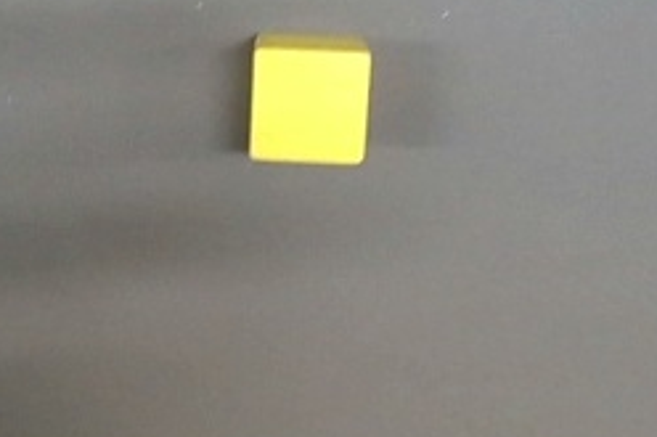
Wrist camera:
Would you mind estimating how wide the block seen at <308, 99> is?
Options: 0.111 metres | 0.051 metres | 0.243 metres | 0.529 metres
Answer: 0.051 metres
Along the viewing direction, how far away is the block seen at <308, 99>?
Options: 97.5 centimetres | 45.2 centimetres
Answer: 45.2 centimetres
